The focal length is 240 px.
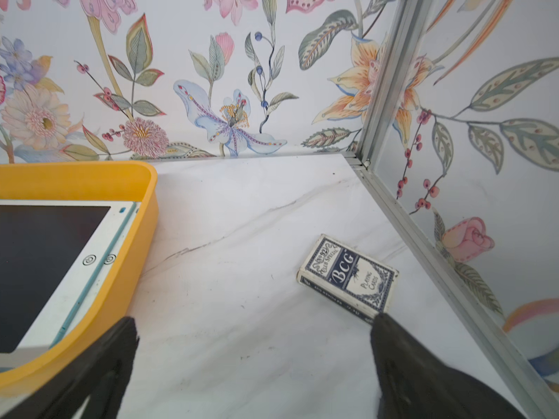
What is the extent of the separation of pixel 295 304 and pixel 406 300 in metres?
0.120

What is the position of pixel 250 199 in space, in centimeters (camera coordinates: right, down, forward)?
(-4.8, -1.5, 37.3)

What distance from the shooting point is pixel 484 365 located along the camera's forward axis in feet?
0.767

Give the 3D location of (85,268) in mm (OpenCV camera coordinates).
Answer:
(-207, 59, 228)

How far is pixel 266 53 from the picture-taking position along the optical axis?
40.2 cm

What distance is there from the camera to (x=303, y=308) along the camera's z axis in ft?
0.835

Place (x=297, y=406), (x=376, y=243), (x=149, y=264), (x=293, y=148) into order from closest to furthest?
(x=297, y=406) → (x=149, y=264) → (x=376, y=243) → (x=293, y=148)

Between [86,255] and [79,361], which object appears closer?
[79,361]

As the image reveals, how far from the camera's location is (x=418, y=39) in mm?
406

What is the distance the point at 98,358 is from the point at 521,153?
1.304 ft

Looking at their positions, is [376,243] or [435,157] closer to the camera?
[376,243]

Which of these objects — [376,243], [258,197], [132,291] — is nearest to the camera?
[132,291]

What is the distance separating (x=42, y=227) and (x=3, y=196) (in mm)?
111

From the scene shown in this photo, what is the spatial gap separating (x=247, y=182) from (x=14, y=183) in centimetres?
34.5

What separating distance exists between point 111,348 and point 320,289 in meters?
0.215

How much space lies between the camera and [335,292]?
9.97 inches

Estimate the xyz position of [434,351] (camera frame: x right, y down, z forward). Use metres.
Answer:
(0.140, 0.121, 0.239)

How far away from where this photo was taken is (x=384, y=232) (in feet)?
1.138

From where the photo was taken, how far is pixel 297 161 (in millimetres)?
474

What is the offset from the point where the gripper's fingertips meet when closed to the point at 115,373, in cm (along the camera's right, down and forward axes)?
(-4.6, 0.7, -1.9)

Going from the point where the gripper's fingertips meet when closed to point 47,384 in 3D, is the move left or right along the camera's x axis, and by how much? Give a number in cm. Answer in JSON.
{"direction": "left", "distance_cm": 4.9}

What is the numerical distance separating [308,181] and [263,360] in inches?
10.99

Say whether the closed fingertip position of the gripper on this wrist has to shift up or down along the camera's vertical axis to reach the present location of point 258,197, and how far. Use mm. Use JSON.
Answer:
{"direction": "up", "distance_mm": 67}

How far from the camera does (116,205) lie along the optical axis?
293 millimetres

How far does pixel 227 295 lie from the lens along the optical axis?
254mm

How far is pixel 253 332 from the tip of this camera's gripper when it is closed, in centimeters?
15.0

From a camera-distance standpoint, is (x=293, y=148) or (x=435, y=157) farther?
(x=293, y=148)
